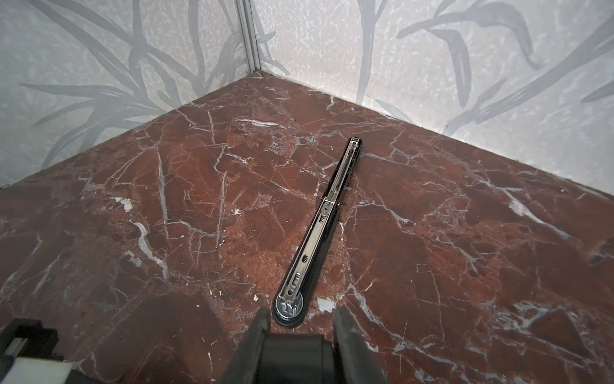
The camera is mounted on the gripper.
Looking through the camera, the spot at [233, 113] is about 50.8 cm away.
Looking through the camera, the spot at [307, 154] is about 39.7 cm away.
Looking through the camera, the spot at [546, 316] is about 21.5 cm away.
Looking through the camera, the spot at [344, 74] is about 52.4 cm away.
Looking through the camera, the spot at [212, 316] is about 23.4 cm away.
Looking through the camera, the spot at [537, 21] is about 28.9 cm away.
